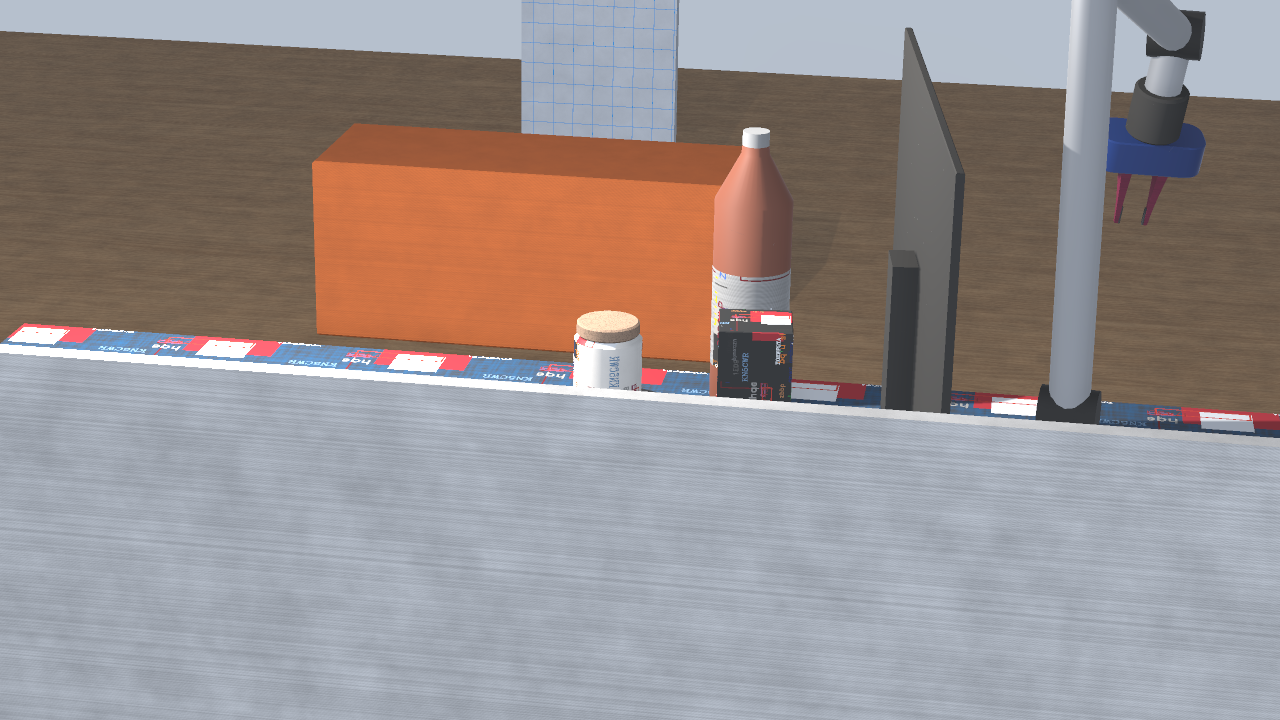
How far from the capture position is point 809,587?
2.092m

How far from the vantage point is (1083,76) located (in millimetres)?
2393

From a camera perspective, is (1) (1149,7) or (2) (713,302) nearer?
(1) (1149,7)

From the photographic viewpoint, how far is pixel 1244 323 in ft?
16.829

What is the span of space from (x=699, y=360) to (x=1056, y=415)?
7.593ft

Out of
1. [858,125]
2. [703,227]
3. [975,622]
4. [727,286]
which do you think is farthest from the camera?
[858,125]

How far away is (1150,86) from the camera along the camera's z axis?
2889 millimetres

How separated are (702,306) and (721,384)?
231.0 centimetres

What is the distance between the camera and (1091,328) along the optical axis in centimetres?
252.2

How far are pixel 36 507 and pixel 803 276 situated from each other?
331.7cm

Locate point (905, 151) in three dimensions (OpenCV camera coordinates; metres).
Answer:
(0.276, -0.217, 2.620)

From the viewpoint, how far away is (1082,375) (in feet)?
8.337

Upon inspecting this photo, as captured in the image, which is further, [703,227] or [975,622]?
[703,227]

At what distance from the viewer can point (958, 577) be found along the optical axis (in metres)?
2.067

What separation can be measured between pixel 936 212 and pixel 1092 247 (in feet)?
0.857

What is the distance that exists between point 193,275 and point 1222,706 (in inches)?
140.35

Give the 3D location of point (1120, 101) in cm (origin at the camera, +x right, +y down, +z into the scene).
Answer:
(131.1, -70.5, 686.7)

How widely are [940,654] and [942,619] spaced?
0.032 meters

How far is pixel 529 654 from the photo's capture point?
215.5 cm

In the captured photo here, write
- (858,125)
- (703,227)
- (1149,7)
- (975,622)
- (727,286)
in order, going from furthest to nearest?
1. (858,125)
2. (703,227)
3. (727,286)
4. (1149,7)
5. (975,622)

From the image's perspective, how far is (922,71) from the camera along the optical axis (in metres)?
2.476

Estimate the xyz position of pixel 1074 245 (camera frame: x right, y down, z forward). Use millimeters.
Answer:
(427, -113, 2474)
